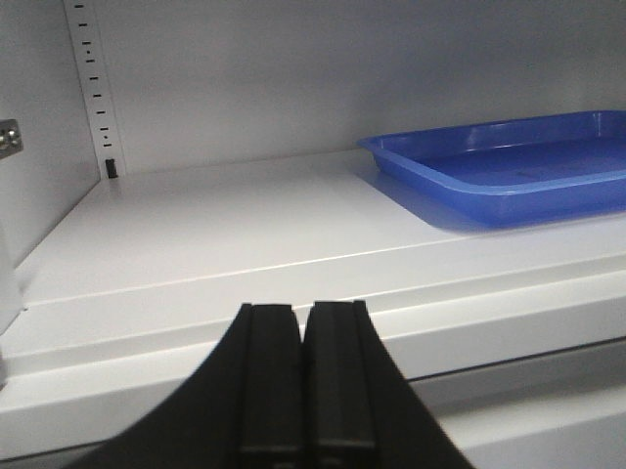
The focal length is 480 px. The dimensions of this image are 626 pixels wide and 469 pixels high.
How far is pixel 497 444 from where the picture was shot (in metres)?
0.247

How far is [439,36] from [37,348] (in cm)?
59.2

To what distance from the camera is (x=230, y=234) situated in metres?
0.360

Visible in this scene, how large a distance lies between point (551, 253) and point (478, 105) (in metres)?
0.443

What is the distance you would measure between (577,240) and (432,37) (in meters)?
0.424

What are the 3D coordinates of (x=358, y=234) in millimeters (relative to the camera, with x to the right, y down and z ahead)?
(39, 15, 335)

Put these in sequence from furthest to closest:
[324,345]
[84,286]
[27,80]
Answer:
[27,80]
[84,286]
[324,345]

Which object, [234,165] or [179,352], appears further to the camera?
[234,165]

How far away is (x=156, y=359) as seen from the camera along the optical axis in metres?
0.222

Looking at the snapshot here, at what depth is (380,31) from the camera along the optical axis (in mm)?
623

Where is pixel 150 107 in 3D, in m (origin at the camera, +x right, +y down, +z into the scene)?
(-0.186, -0.129, 0.593)

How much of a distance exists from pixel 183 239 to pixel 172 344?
0.139 metres

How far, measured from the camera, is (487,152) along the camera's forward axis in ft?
1.764

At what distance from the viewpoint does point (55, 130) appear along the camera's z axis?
458mm

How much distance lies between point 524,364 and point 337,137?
44.8 centimetres

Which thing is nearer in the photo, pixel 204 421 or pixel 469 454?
pixel 204 421

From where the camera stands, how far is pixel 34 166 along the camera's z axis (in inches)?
15.42

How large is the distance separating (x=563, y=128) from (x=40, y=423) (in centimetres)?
58.2

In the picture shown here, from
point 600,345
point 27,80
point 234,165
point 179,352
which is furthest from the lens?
point 234,165

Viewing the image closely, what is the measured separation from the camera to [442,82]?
0.657 meters

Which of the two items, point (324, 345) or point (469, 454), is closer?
point (324, 345)

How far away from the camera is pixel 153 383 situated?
20.7 cm

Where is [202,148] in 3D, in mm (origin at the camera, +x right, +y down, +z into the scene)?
(-127, -84, 618)
